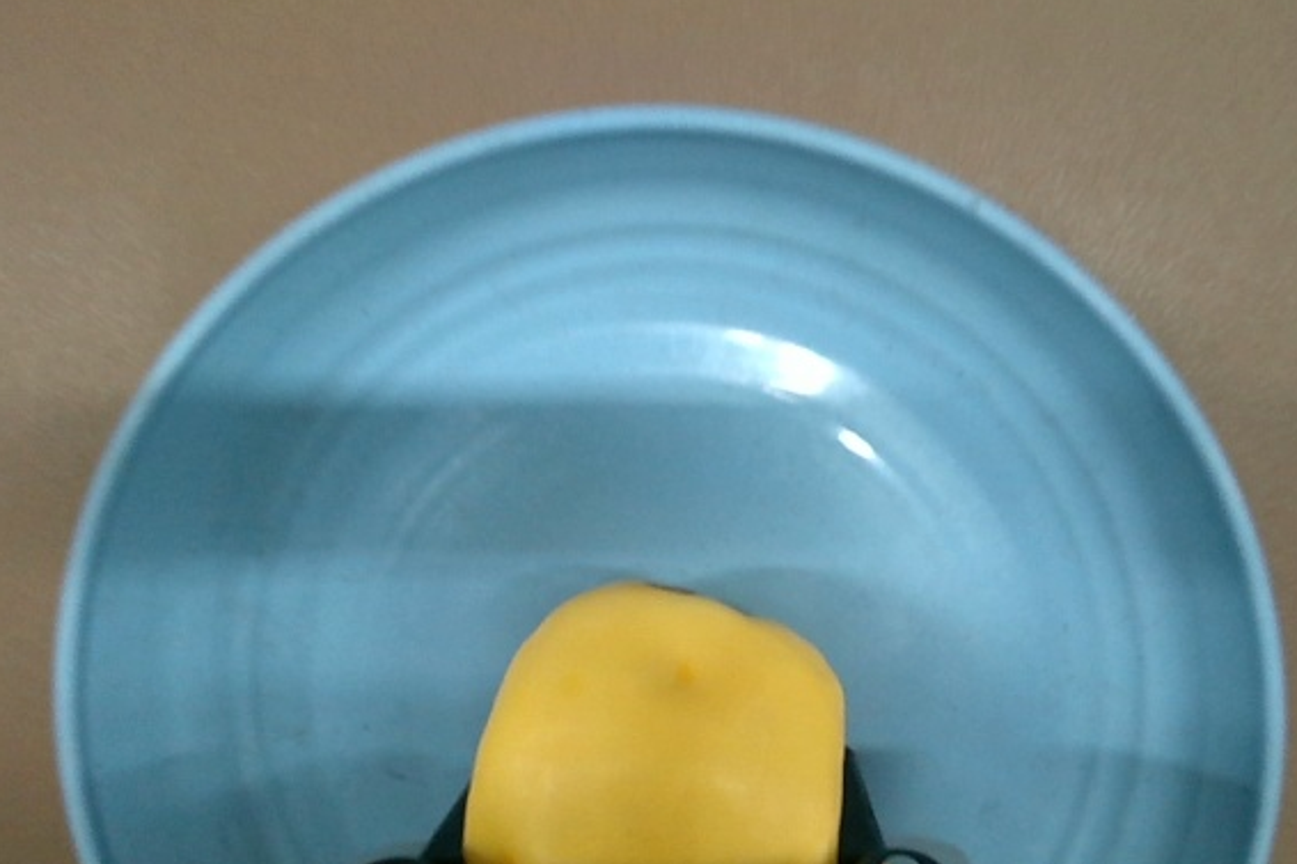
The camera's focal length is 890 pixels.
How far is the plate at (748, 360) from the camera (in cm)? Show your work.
Physical span ≈ 19.2 cm
Edges: (85, 509), (1255, 543)
Apparent span = sqrt((1255 - 85)^2 + (543 - 509)^2) = 1170 px
Depth = focal length * physical span / apparent span = 890 * 19.2 / 1170 = 14.6 cm
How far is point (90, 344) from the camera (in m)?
0.167
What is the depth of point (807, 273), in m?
0.151
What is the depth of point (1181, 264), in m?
0.157
